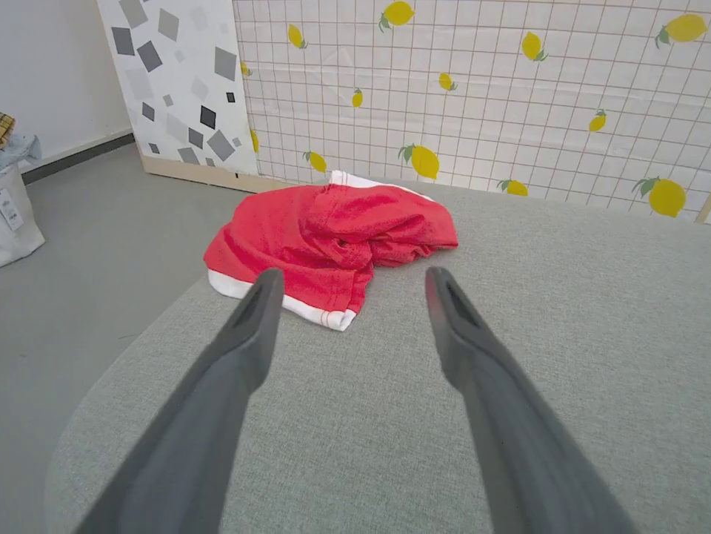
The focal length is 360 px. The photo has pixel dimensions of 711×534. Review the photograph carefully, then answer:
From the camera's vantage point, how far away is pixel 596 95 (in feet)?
2.601

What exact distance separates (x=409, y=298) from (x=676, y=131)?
2.830 ft

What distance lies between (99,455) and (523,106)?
98.3cm

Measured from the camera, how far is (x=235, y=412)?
7.2cm

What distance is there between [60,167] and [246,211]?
160.6cm

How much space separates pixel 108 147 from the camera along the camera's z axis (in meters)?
1.603

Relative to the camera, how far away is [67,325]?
2.582 ft

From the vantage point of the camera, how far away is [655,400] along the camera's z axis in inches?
9.53

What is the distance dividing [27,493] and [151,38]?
3.921ft

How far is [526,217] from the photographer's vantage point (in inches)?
17.05

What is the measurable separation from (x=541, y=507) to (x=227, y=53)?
48.16 inches

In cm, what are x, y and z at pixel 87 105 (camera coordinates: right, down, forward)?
(-116.1, -70.0, 146.4)

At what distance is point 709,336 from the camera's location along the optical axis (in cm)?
28.2

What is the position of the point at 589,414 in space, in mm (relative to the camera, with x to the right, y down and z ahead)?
(149, 95, 236)

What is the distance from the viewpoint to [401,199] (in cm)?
37.9

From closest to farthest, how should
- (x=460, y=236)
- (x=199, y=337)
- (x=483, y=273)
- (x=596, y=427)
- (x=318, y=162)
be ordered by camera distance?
(x=596, y=427) < (x=199, y=337) < (x=483, y=273) < (x=460, y=236) < (x=318, y=162)

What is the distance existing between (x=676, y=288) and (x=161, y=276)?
1.011 m

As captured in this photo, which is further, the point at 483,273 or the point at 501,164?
the point at 501,164

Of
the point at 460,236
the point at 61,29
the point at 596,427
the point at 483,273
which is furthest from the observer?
the point at 61,29

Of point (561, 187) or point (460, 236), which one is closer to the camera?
point (460, 236)

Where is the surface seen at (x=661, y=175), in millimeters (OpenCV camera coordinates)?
(708, -212, 837)

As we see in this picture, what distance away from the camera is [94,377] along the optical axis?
682 millimetres

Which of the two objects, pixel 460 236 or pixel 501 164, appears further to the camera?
pixel 501 164
